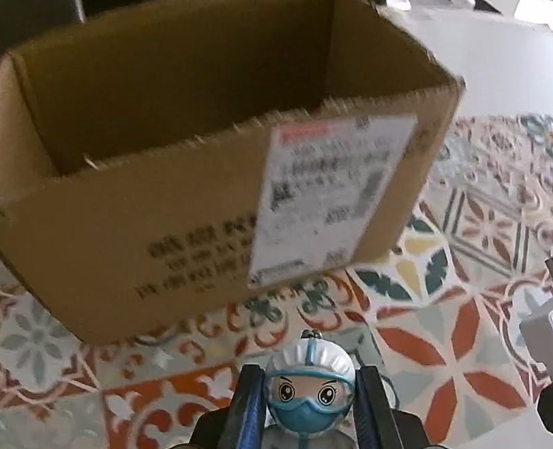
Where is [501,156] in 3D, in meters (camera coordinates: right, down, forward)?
(0.230, -0.076, 0.387)

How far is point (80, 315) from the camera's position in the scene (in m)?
0.22

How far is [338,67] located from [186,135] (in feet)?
0.43

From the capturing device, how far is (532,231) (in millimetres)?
327

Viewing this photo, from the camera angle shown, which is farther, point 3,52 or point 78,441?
point 3,52

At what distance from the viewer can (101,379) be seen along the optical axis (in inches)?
9.67

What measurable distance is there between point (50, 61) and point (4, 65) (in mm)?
35

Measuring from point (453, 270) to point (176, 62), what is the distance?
0.26 meters

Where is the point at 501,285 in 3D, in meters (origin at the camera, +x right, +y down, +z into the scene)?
(0.176, 0.044, 0.293)

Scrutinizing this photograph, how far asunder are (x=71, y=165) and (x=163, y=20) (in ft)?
0.45

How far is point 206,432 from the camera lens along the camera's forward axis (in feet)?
0.29

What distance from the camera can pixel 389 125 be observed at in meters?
0.19

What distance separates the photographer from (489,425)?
0.23 metres

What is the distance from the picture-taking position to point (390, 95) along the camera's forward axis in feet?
0.82

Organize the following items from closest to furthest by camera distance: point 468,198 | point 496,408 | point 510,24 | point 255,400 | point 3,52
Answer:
point 255,400 < point 496,408 < point 468,198 < point 3,52 < point 510,24

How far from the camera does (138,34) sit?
24.9 cm

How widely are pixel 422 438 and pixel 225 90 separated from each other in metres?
0.29

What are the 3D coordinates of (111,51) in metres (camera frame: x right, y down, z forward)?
(-0.111, -0.118, 0.250)

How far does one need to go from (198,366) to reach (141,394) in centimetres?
4.2

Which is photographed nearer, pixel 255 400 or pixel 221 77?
pixel 255 400

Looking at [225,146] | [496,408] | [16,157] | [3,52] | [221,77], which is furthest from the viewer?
[3,52]

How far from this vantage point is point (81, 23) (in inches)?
8.96

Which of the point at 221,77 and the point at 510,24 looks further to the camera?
the point at 510,24
